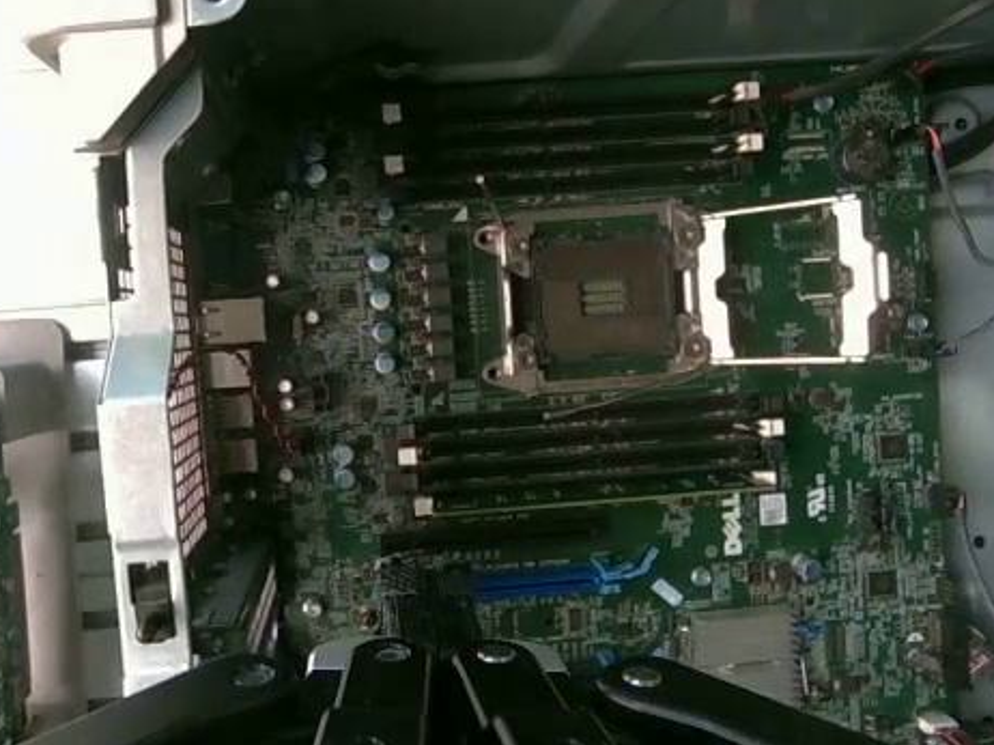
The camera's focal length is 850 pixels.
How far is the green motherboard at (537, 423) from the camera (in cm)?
35.7
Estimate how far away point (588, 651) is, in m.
0.358
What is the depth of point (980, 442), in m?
0.368
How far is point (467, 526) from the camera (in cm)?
35.2
